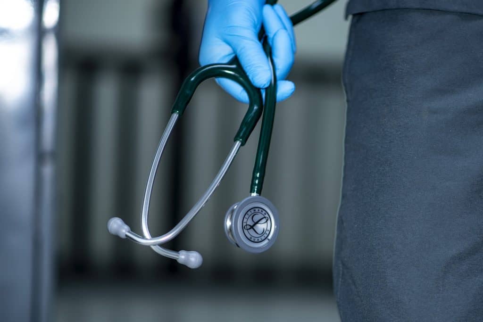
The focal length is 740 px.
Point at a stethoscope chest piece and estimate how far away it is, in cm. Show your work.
Position in the image: (253, 224)
Edge pixels: (245, 250), (259, 195)
Apparent span = √((259 − 245)² + (250 − 195)²) = 57 px
Actual span ≈ 4.3 cm
Distance from the camera = focal length × actual span ÷ apparent span = 740 × 4.3 ÷ 57 = 55.8 cm
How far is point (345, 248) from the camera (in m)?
0.60
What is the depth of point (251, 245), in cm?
55.5
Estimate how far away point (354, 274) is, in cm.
58.7
